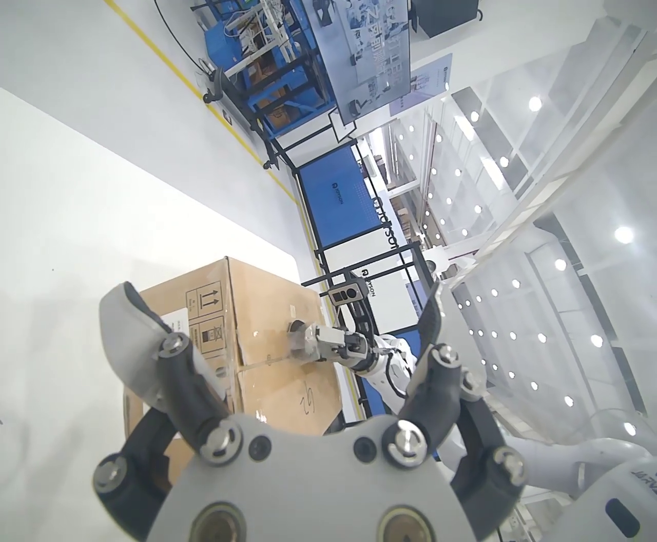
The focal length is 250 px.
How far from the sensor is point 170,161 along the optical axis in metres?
1.428

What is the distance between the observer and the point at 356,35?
1.957 m

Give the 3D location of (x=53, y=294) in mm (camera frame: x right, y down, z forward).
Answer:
(-269, 20, 235)

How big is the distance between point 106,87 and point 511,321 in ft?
22.764

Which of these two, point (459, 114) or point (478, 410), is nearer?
point (478, 410)

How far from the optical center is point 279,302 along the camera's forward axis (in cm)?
35.3

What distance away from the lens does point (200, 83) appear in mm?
2049

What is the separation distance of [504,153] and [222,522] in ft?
17.992

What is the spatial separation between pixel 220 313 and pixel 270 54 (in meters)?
3.366

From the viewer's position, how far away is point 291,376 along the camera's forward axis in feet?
1.051

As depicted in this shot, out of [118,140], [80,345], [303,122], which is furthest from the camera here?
[303,122]

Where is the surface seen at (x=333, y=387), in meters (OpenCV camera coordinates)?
(0.036, 0.206, 0.450)

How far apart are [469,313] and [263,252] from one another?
21.419ft

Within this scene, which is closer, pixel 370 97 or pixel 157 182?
pixel 157 182

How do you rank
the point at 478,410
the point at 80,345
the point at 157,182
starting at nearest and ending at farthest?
1. the point at 478,410
2. the point at 80,345
3. the point at 157,182

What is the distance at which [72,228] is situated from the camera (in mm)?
270

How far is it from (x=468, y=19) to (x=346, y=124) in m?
1.850

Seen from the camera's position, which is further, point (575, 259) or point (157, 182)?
point (575, 259)

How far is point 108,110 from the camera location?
1.103 m

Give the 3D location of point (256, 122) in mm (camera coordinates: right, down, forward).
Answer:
(-652, -1736, 2731)

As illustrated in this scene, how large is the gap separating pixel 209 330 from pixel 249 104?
10.224 feet

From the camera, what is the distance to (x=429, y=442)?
0.060m

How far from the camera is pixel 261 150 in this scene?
116.75 inches
